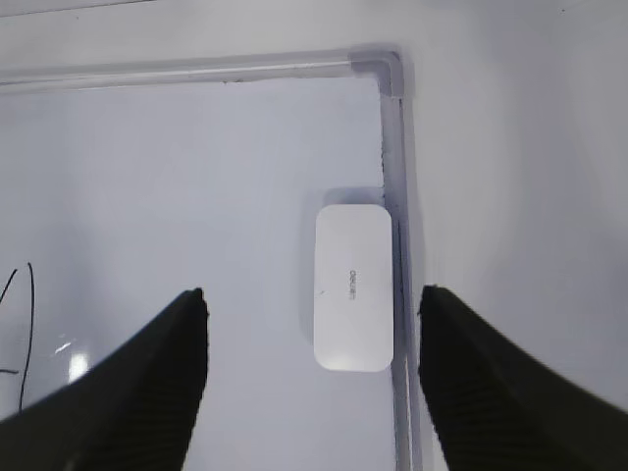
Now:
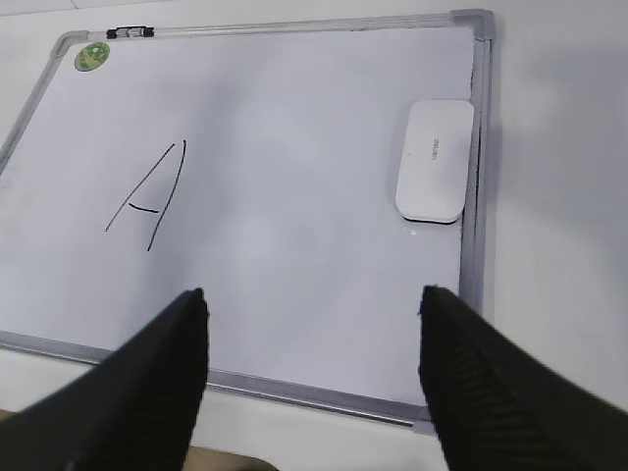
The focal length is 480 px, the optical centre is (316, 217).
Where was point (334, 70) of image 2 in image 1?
[212, 145]
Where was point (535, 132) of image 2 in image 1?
[459, 230]
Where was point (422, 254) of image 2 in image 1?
[351, 404]
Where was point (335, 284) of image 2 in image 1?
[257, 451]
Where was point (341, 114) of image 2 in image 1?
[232, 213]
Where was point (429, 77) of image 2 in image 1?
[332, 154]
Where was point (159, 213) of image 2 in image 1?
[20, 373]
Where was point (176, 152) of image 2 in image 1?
[21, 282]
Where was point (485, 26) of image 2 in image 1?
[392, 79]
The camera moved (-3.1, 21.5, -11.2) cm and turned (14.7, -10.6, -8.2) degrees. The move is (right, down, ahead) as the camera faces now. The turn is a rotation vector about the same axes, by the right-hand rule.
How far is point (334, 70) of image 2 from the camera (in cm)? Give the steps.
In image 1: (212, 145)
Lens distortion: small
Without the rotation = (212, 145) rotated by (-14.7, 10.6, 8.2) degrees = (305, 262)
Parallax in y = 262 - 70 = 192 px
Pixels from centre = 262 - 217 = 45 px
Depth = (focal length * move down - pixels from centre * move ahead) / parallax = (480 * 21.5 - 45 * (-11.2)) / 192 = (10320 - (-504)) / 192 = 10824 / 192 = 56.4 cm
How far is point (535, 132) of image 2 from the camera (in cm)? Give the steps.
In image 1: (459, 230)
Lens distortion: small
Without the rotation = (459, 230) rotated by (-14.7, 10.6, 8.2) degrees = (559, 393)
Parallax in y = 393 - 132 = 261 px
Pixels from centre = 393 - 217 = 176 px
Depth = (focal length * move down - pixels from centre * move ahead) / parallax = (480 * 21.5 - 176 * (-11.2)) / 261 = (10320 - (-1971.2)) / 261 = 12291.2 / 261 = 47.1 cm
